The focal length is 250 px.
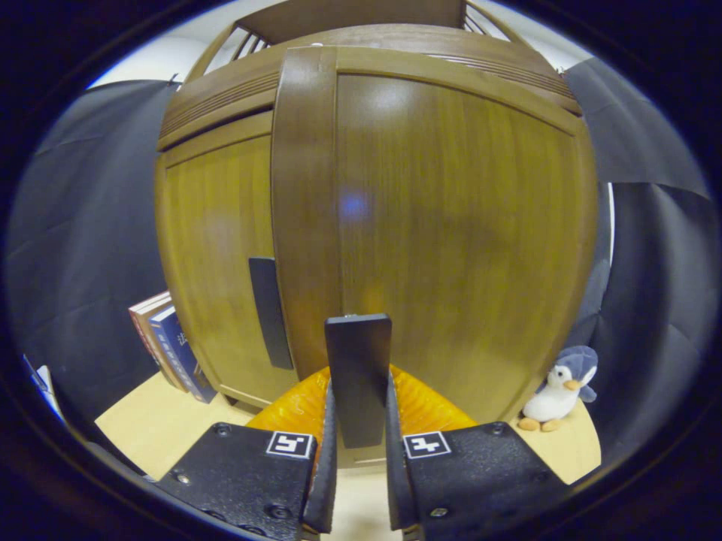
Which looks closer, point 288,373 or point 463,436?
point 463,436

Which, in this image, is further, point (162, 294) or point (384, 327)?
point (162, 294)

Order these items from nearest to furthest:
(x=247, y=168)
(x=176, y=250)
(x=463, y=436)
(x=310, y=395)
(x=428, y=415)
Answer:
(x=463, y=436), (x=428, y=415), (x=310, y=395), (x=247, y=168), (x=176, y=250)

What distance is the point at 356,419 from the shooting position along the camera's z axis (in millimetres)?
123

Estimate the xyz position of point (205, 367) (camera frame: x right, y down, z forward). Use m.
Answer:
(-0.306, 0.213, 0.363)

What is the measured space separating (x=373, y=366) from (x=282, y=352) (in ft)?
0.53

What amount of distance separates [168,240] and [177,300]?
0.11m

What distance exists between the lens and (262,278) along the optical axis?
21.1cm

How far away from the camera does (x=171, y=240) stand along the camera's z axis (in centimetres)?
27.1

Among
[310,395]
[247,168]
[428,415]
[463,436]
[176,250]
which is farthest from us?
[176,250]

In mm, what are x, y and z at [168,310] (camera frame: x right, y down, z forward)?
(-396, 90, 369)

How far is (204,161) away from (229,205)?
0.09 metres

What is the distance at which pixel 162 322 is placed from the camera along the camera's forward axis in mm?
335

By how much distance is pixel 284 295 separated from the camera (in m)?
0.14

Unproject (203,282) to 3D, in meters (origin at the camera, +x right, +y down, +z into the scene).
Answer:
(-0.221, 0.017, 0.285)

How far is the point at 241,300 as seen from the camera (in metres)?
0.28

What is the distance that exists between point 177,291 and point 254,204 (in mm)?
226

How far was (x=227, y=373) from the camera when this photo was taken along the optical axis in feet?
1.16

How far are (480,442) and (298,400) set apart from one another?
8.2cm

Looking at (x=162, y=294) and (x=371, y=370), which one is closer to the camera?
(x=371, y=370)

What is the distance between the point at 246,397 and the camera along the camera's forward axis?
367 millimetres

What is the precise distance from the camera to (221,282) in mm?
277

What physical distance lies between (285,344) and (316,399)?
5.99 inches
